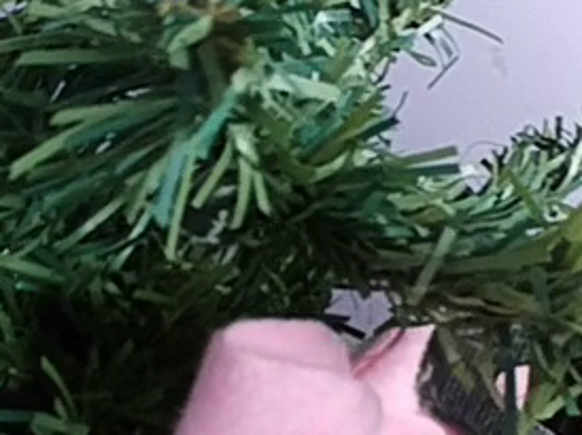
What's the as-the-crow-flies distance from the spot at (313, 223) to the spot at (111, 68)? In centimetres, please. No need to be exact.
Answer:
4
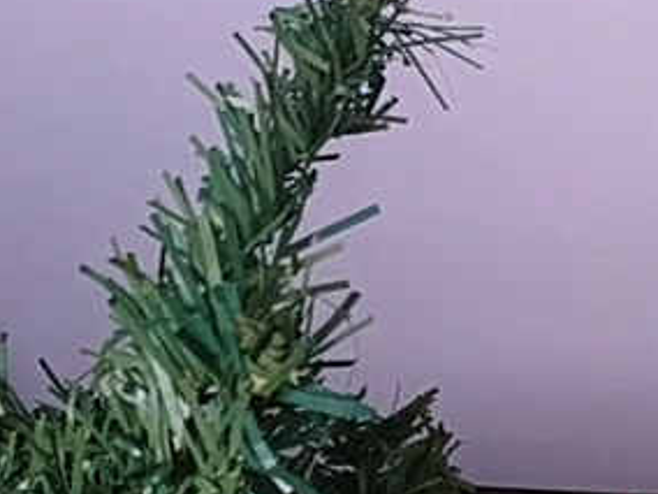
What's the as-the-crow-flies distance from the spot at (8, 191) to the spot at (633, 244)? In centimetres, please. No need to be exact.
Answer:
60
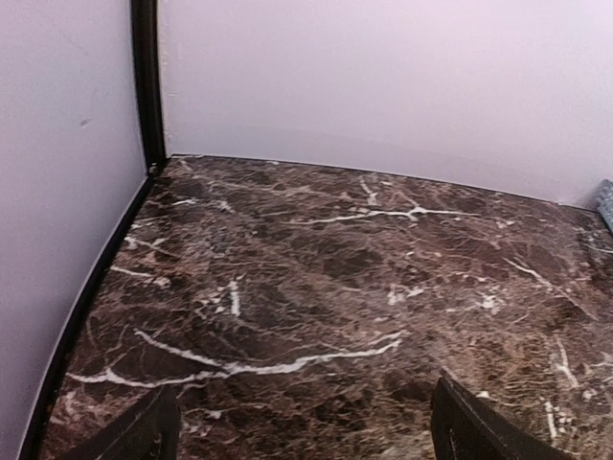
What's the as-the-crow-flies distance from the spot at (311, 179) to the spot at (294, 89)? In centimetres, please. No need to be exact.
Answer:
13
